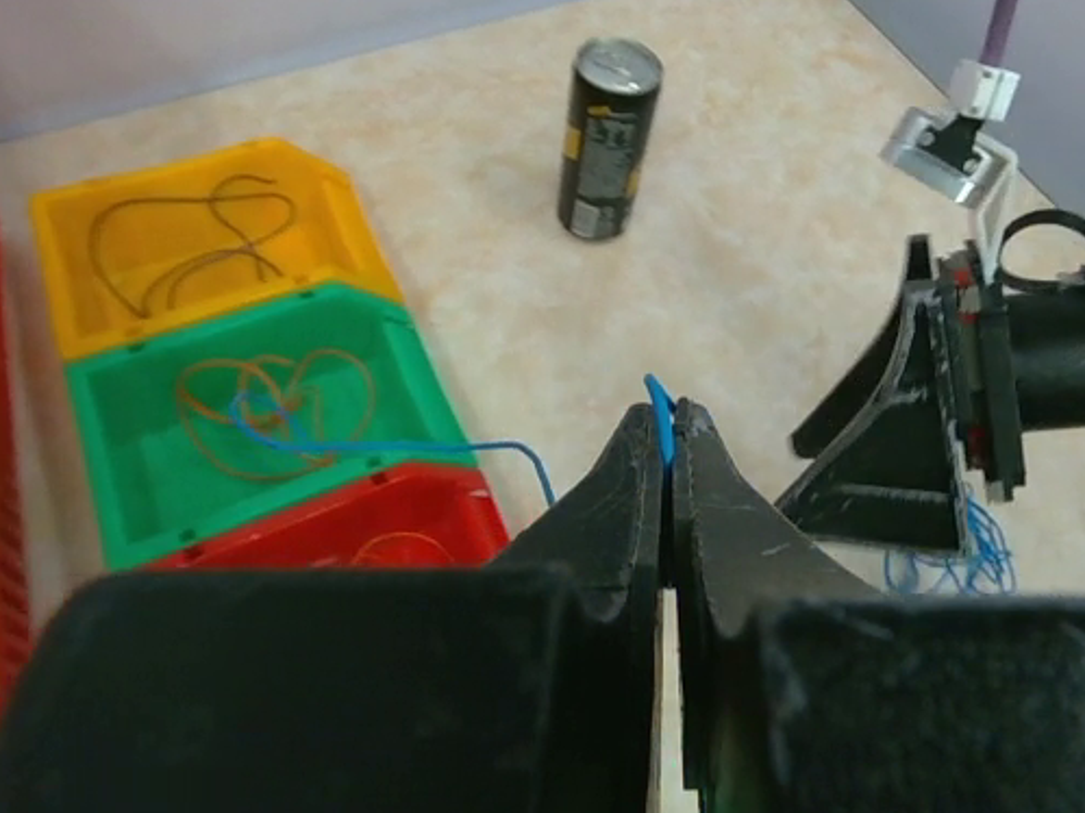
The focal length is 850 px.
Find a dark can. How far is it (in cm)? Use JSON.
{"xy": [618, 74], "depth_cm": 52.3}
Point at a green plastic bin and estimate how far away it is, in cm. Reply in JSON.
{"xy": [164, 498], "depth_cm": 47.4}
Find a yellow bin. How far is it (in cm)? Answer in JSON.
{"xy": [192, 240], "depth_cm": 54.3}
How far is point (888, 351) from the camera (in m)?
0.39
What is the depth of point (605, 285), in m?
0.61
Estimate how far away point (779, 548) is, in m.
0.08
